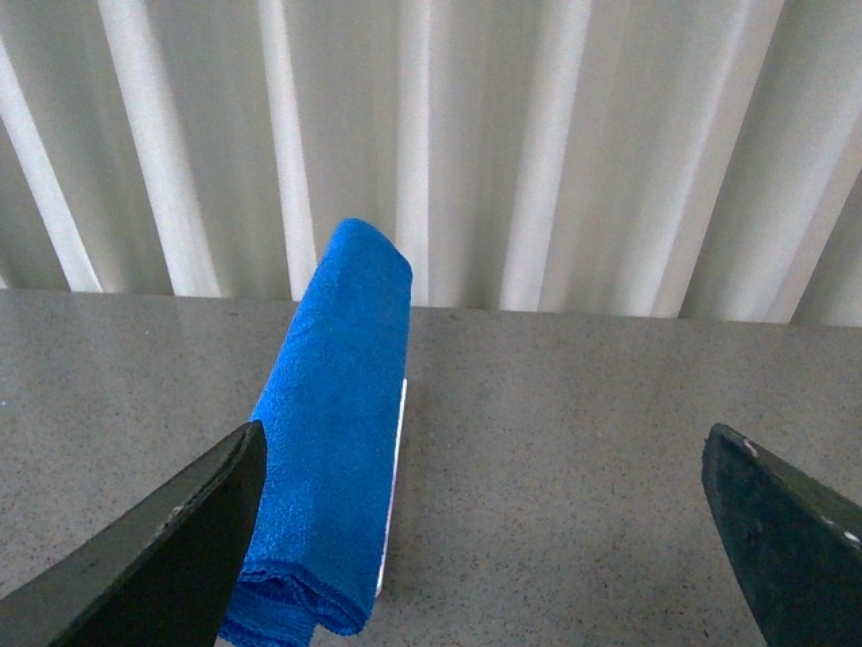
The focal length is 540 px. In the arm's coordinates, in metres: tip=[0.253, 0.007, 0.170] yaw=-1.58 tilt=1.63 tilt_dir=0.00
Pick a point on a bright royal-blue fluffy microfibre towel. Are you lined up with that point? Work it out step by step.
Bright royal-blue fluffy microfibre towel: at (337, 445)
Spot straight below the gripper: below the picture
Gap right in the picture: about -0.055 m
Gap up in the picture: about 0.145 m
Picture right, in the arm's axes = (cos(yaw), sin(yaw)) = (cos(-1.58), sin(-1.58)) = (-0.009, -1.000)
Picture up, in the arm's axes = (-sin(yaw), cos(yaw)) = (1.000, -0.009)
Move = gap right * picture right + gap up * picture up = -0.055 * (-0.009, -1.000) + 0.145 * (1.000, -0.009) = (0.145, 0.054) m
New position = tip + move = (0.253, 0.007) + (0.145, 0.054) = (0.398, 0.061) m
Distance to move = sqrt(0.145^2 + 0.054^2) = 0.155 m
Lined up (within 0.02 m)? 0.155 >= 0.02, so no
